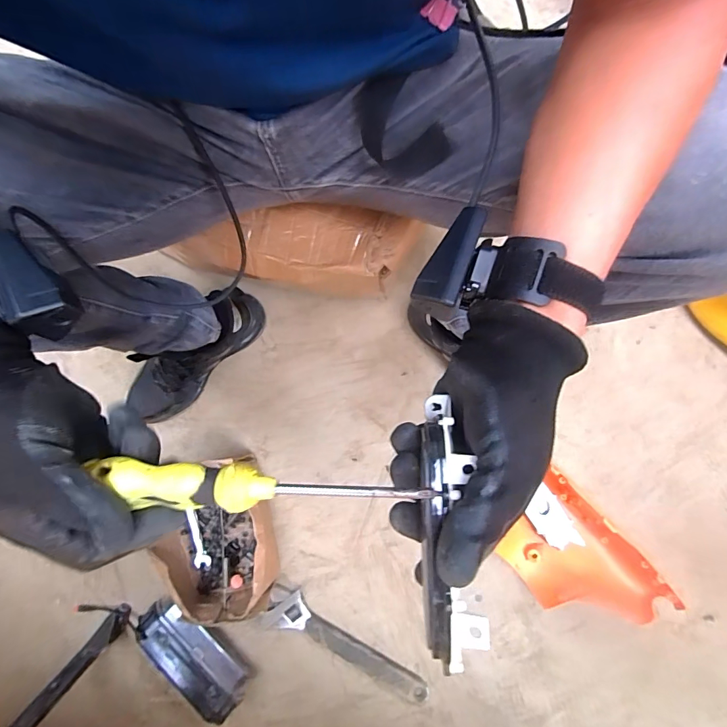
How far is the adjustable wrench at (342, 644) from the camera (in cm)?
62.0
